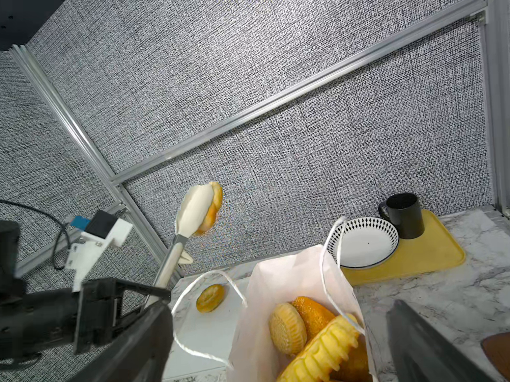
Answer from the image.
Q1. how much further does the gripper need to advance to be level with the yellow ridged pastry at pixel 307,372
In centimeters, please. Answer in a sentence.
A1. The forward offset of the yellow ridged pastry at pixel 307,372 from the gripper's fingertips along the gripper's pointing direction is 9.0 cm.

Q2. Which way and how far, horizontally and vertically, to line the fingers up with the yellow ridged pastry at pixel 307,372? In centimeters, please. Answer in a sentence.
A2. In the plane normal to the approach direction, the tool must move to align with the yellow ridged pastry at pixel 307,372 by 3.5 cm right and 22.2 cm down.

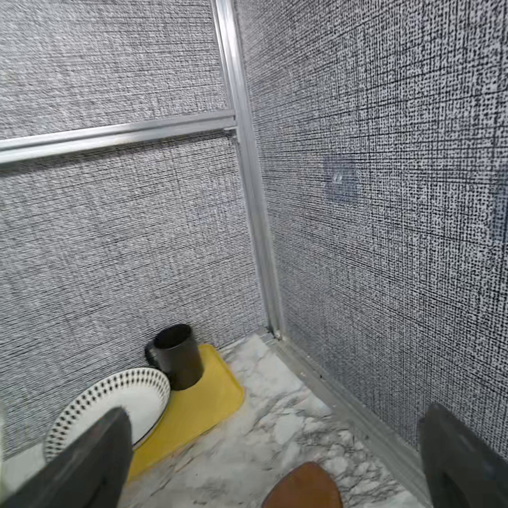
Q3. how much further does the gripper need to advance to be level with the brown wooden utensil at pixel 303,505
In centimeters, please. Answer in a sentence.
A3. The forward offset of the brown wooden utensil at pixel 303,505 from the gripper's fingertips along the gripper's pointing direction is 14.6 cm.

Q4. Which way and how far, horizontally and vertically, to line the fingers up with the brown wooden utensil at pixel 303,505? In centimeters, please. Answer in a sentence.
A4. In the plane normal to the approach direction, the tool must move to align with the brown wooden utensil at pixel 303,505 by 3.7 cm right and 34.8 cm down.

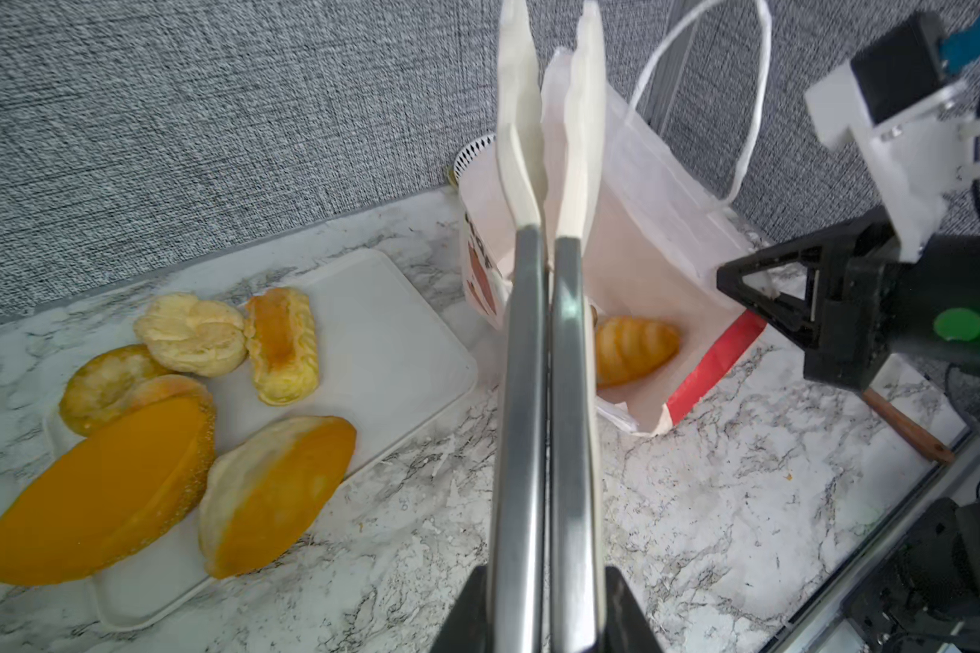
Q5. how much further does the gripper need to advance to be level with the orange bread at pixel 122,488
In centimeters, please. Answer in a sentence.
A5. The forward offset of the orange bread at pixel 122,488 from the gripper's fingertips along the gripper's pointing direction is 18.6 cm.

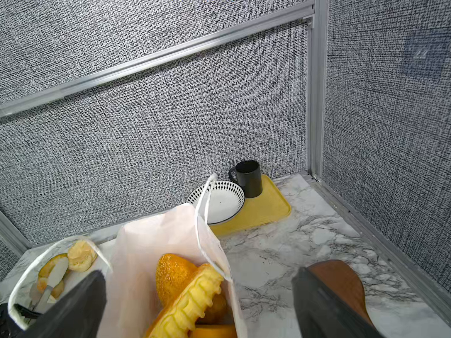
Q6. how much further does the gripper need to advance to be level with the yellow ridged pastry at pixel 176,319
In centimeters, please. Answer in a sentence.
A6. The forward offset of the yellow ridged pastry at pixel 176,319 from the gripper's fingertips along the gripper's pointing direction is 8.6 cm.

